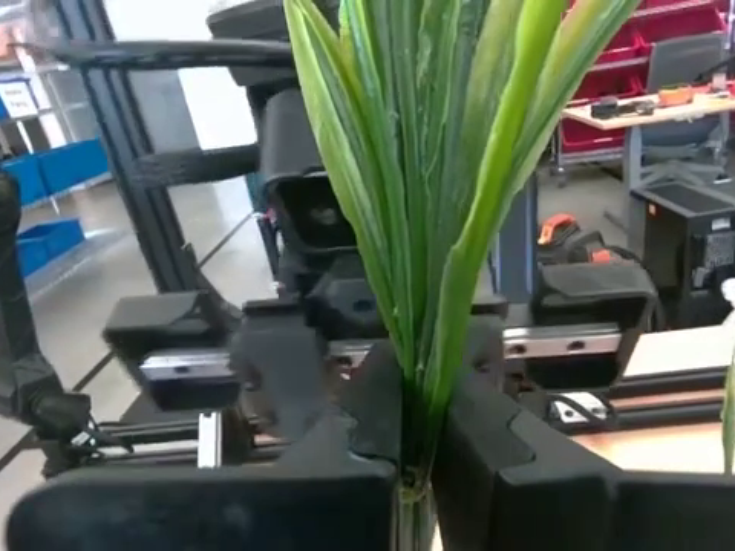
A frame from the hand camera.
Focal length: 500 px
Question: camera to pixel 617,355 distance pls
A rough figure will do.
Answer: I'd estimate 173 millimetres.

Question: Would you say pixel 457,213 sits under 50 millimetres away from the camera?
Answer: no

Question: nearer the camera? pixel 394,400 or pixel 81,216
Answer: Pixel 394,400 is nearer the lens.

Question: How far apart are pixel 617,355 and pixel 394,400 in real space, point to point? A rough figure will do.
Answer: I'd say 127 millimetres.

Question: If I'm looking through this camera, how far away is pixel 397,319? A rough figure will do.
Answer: Its depth is about 89 millimetres.

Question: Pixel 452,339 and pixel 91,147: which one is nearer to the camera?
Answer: The closer one is pixel 452,339.

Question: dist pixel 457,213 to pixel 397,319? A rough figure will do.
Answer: approx 22 millimetres

